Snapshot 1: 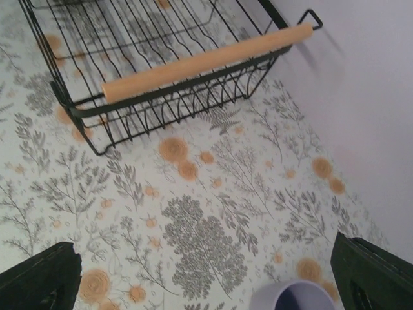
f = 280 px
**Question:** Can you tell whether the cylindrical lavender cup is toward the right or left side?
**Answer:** right

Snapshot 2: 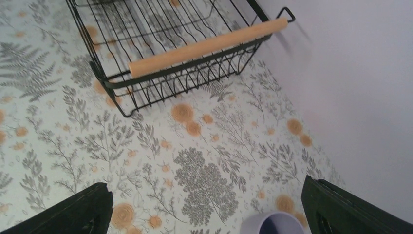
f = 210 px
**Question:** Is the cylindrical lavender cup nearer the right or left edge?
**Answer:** right

